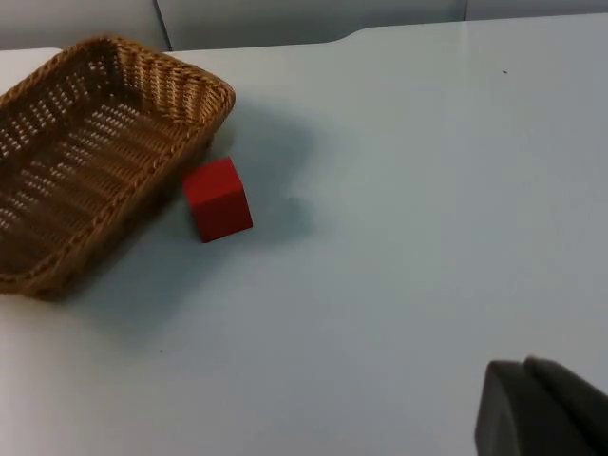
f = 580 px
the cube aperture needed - 47 mm
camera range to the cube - 494 mm
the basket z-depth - 594 mm
